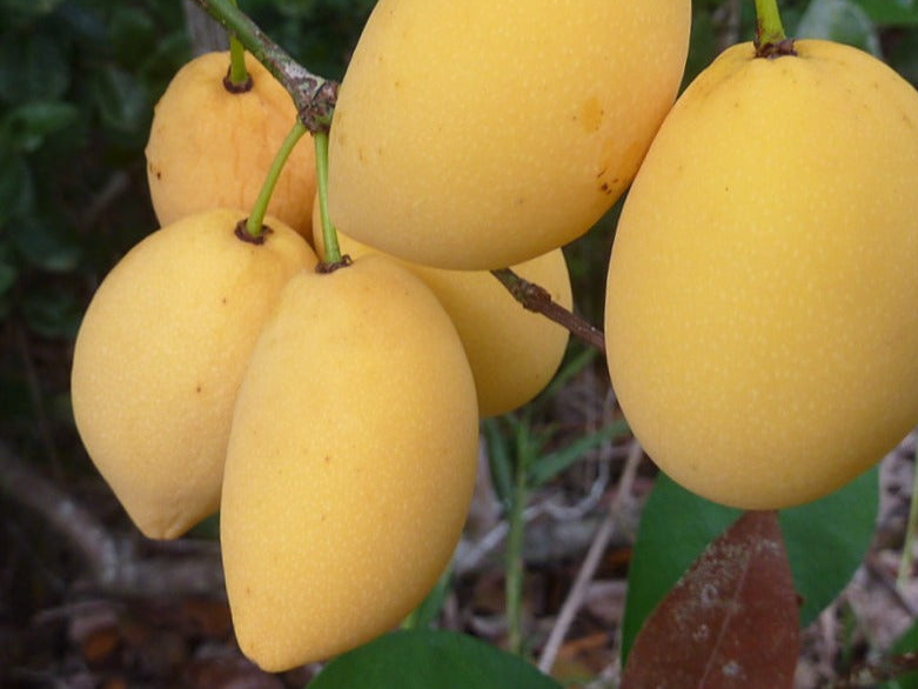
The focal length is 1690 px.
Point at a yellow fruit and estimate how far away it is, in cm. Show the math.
Location: (789, 276)
Edges: (732, 502), (845, 47)
Size in pixels = sqrt((845 - 732)^2 + (502 - 47)^2) = 469 px
Physical size ≈ 6.7 cm
Depth = focal length * physical size / size in pixels = 1690 * 6.7 / 469 = 24.1 cm
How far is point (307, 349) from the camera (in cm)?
27.0
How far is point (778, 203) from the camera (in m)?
0.238
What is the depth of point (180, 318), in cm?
28.7
